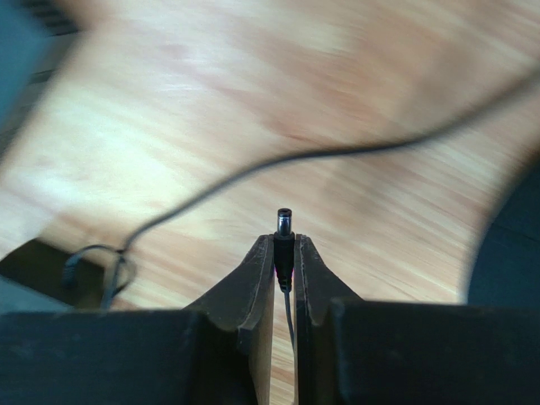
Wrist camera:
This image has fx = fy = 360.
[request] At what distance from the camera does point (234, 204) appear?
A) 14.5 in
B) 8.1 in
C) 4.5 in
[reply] B) 8.1 in
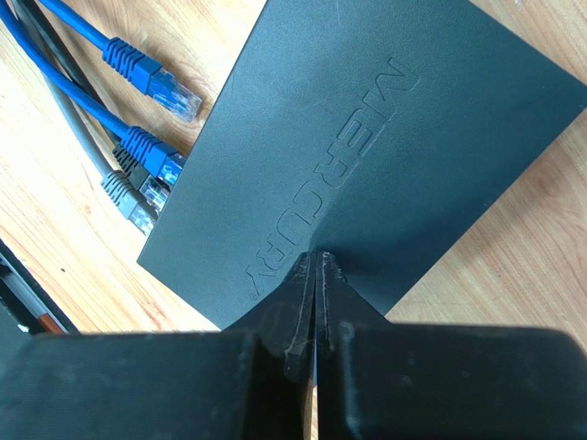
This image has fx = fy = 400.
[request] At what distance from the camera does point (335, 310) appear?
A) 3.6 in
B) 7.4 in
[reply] A) 3.6 in
